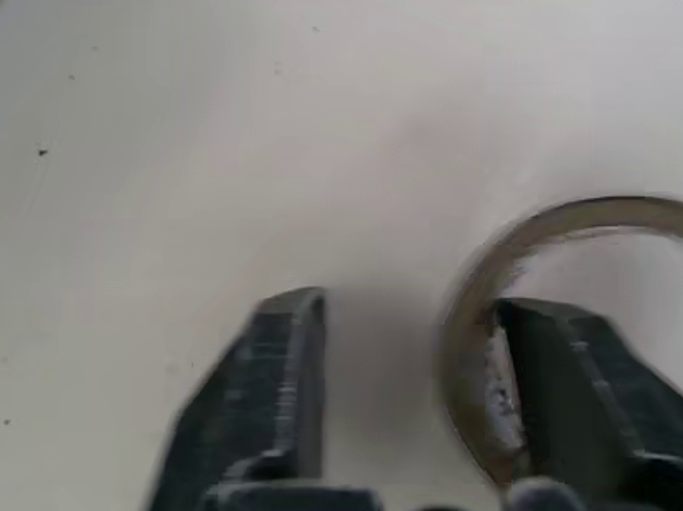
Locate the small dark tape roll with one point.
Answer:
(643, 325)

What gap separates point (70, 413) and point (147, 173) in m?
0.041

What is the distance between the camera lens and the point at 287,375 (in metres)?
0.076

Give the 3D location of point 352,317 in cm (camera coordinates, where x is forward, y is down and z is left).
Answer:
(11.0, 1.0, -0.2)

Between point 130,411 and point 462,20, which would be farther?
point 462,20

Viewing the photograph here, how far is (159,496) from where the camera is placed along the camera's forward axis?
63 mm

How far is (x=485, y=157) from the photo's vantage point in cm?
12.2

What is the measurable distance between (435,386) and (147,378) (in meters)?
0.046

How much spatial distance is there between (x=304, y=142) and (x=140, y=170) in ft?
0.094

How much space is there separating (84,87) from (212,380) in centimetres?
6.3

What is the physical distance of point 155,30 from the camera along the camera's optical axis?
0.398 ft

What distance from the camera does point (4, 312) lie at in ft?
0.347

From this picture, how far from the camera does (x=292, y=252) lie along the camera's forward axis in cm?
11.3

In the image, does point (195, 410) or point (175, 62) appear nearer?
point (195, 410)

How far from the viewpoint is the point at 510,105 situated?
12.6 centimetres

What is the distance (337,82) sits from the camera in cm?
12.4

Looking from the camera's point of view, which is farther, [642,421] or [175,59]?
[175,59]

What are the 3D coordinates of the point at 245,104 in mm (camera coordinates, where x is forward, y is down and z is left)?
(120, -27, 17)
